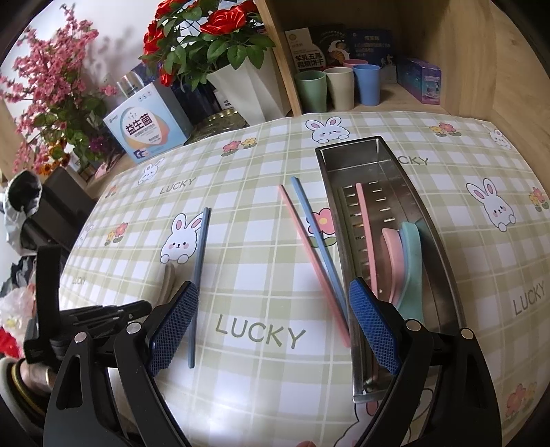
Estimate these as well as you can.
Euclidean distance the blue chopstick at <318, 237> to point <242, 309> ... 113 mm.
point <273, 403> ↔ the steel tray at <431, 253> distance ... 198 mm.
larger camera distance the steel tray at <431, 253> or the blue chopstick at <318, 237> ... The blue chopstick.
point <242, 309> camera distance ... 210 mm.
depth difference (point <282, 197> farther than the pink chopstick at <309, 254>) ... 64 mm.
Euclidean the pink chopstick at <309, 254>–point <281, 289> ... 48 mm.
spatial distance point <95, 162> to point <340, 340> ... 1361 mm.
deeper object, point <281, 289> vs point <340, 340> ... Point <281, 289>.
